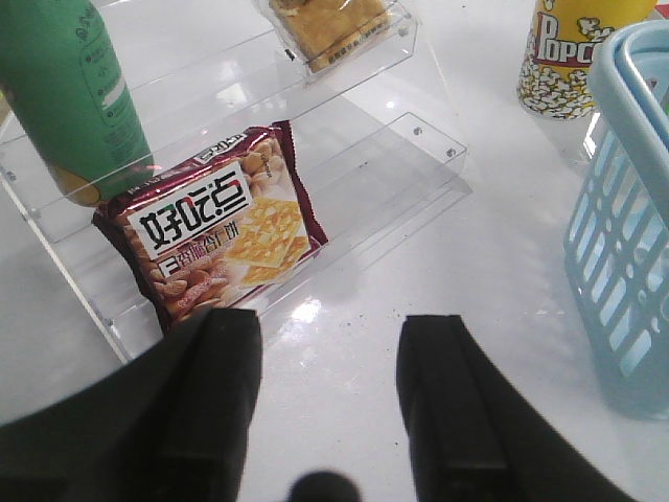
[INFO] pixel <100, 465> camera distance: 6.2 cm.
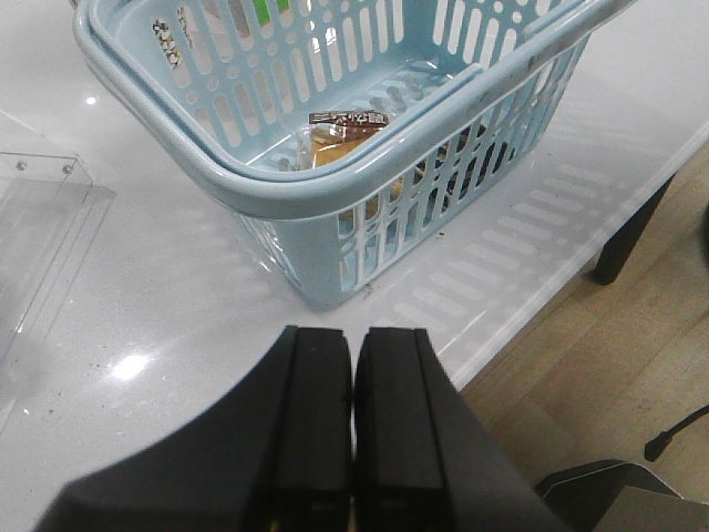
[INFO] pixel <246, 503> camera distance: 6.0 cm.
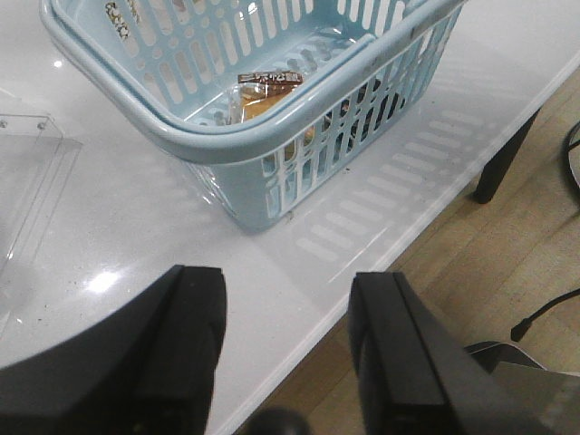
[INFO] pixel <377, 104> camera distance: 38.8 cm.
